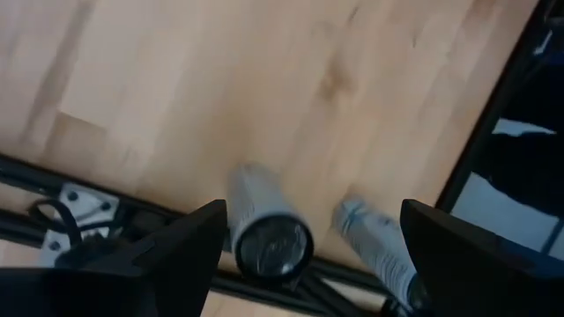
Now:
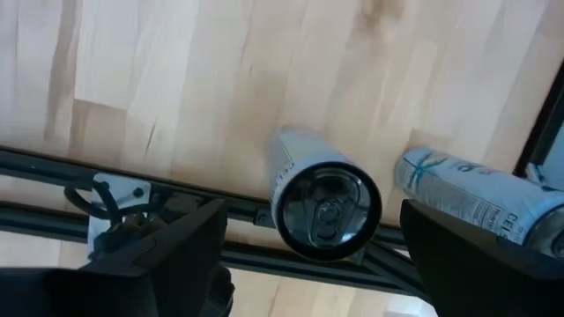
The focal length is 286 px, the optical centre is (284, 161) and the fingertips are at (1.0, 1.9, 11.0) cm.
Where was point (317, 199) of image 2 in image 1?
[268, 237]
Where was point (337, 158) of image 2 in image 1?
[286, 208]
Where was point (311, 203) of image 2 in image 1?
[263, 241]
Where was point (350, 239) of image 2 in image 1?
[288, 270]
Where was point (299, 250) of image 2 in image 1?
[247, 275]
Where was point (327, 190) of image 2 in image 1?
[276, 232]
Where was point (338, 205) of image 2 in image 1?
[283, 244]
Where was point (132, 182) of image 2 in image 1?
[101, 196]
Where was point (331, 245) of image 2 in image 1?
[274, 274]
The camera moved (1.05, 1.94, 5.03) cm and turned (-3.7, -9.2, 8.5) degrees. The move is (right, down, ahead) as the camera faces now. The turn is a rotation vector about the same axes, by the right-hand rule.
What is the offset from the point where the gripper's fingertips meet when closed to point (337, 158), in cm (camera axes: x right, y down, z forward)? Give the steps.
Same point in image 1: (286, 208)
Lens distortion: small
Corrected for the turn = (286, 208) rotated by (3.7, 9.2, -8.5) degrees = (338, 186)
Shift in y = 186 − 158 = 28 px
Pixels from centre = 186 − 161 = 25 px
Depth = (focal length × move down − pixels from centre × move ahead) / shift = (286 × 1.94 − 25 × 5.03) / 28 = (554.84 − 125.75) / 28 = 429.09 / 28 = 15.3 cm
Right of the camera = (x − centre x) × depth / focal length = (337 − 284) × 15.3 / 286 = 2.8 cm
Down from the camera = (y − centre y) × depth / focal length = (158 − 161) × 15.3 / 286 = -0.2 cm
From the fingertips = (right, down, depth) − fingertips = (2.8, -0.2, 15.3) − (1.0, 1.9, 11.0) = (1.8, -2.1, 4.3) cm
Would the fingertips close on that exact spot? no
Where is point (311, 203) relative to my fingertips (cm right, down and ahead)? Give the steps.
Same point in image 1: (263, 241)
Lens distortion: small
Corrected for the turn = (263, 241) rotated by (3.7, 9.2, -8.5) degrees = (319, 221)
Shift in y = 221 − 203 = 18 px
Pixels from centre = 221 − 161 = 60 px
Depth = (focal length × move down − pixels from centre × move ahead) / shift = (286 × 1.94 − 60 × 5.03) / 18 = (554.84 − 301.8) / 18 = 253.04 / 18 = 14.1 cm
Right of the camera = (x − centre x) × depth / focal length = (311 − 284) × 14.1 / 286 = 1.3 cm
Down from the camera = (y − centre y) × depth / focal length = (203 − 161) × 14.1 / 286 = 2.1 cm
From the fingertips = (right, down, depth) − fingertips = (1.3, 2.1, 14.1) − (1.0, 1.9, 11.0) = (0.3, 0.2, 3.1) cm
Would the fingertips close on that exact spot? no
